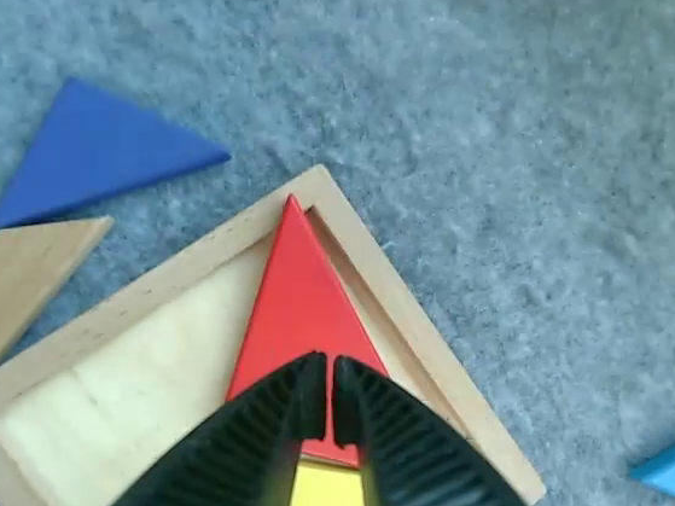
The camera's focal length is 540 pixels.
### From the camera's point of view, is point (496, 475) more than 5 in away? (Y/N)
N

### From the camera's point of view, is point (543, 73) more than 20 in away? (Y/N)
N

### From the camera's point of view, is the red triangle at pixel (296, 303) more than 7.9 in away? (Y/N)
N

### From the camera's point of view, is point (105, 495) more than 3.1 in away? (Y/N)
Y

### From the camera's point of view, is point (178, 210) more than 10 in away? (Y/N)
N

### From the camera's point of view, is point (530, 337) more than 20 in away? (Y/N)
N

